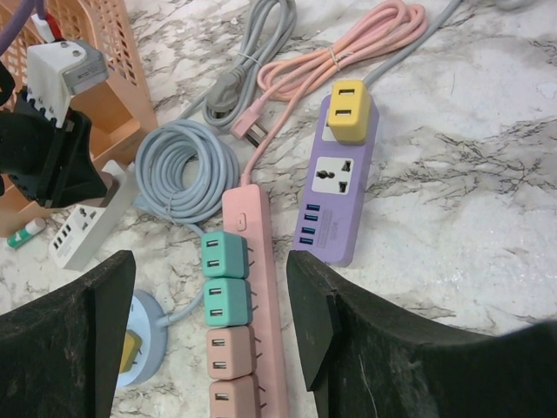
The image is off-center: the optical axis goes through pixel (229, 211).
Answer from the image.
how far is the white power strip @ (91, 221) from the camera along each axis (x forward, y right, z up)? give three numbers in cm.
(48.6, -17.7, -1.3)
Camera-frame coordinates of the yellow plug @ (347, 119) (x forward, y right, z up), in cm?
(30.0, 9.4, 7.3)
